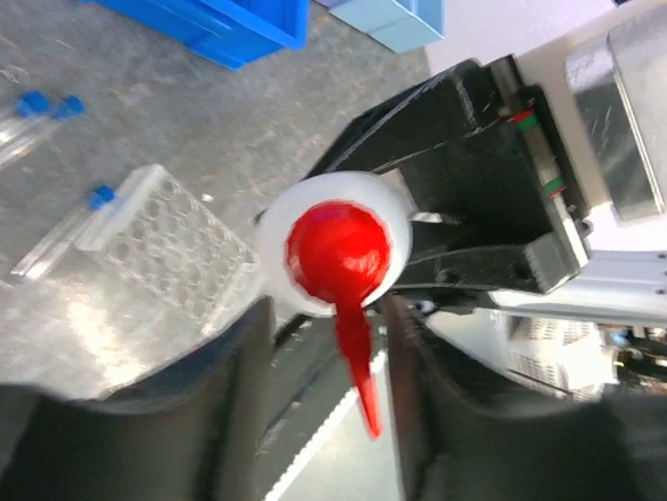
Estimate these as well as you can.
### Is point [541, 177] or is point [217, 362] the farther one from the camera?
point [541, 177]

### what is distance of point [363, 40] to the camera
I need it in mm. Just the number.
563

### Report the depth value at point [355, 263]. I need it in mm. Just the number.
141

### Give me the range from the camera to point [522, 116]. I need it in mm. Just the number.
145

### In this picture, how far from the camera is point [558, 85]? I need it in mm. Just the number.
140

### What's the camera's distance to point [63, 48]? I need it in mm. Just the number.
305

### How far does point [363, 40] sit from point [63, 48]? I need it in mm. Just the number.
364

